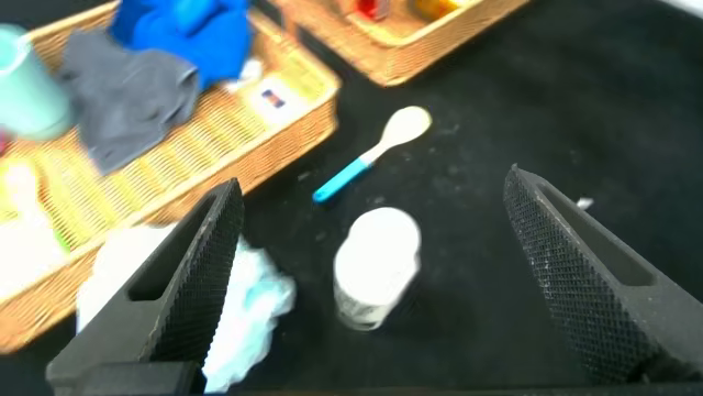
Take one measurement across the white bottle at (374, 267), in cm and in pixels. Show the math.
True size: about 5.4 cm
Edges: (339, 247), (407, 287)
Size in the image = sqrt((407 - 339)^2 + (287 - 247)^2) = 79 px
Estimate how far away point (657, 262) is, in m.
0.368
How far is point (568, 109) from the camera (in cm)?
47.6
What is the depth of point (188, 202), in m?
0.338
